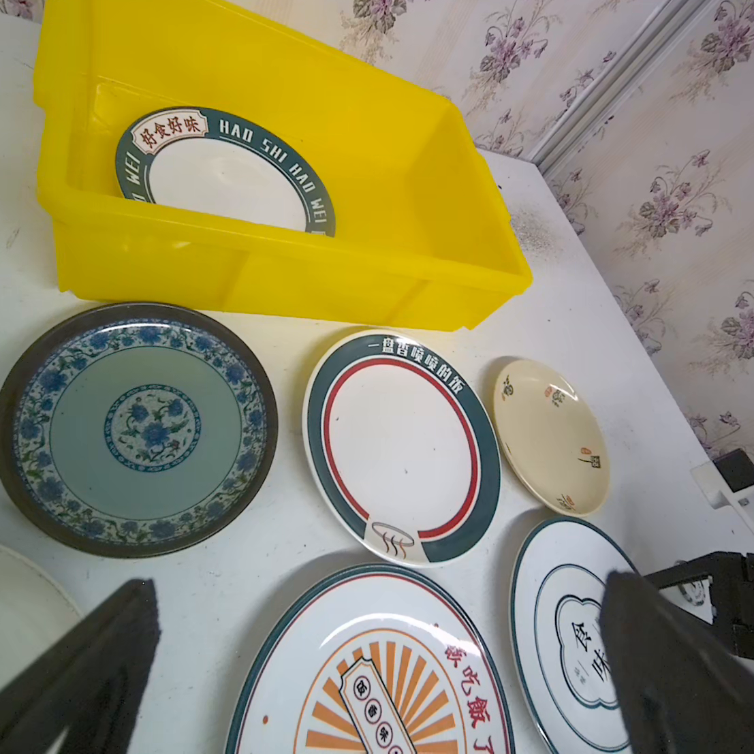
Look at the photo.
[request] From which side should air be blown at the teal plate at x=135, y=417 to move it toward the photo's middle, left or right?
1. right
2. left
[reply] 2.
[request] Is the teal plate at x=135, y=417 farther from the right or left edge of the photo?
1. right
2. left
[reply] 1.
